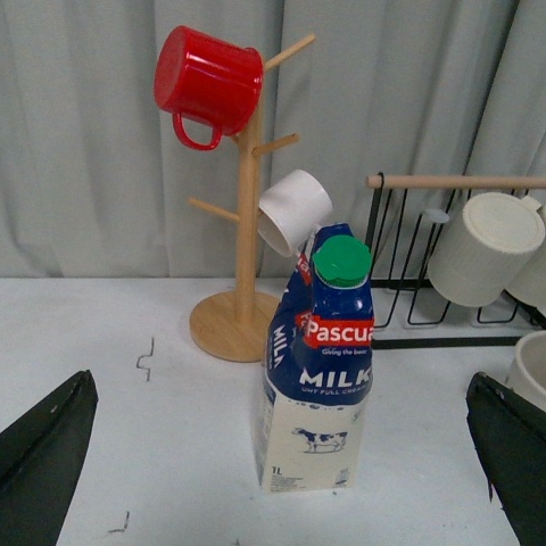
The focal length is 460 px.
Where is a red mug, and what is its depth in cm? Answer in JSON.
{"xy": [207, 80], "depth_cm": 35.1}
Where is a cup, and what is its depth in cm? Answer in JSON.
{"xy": [296, 204], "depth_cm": 46.0}
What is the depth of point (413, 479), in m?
0.369
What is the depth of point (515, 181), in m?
0.480
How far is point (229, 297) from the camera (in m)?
0.564
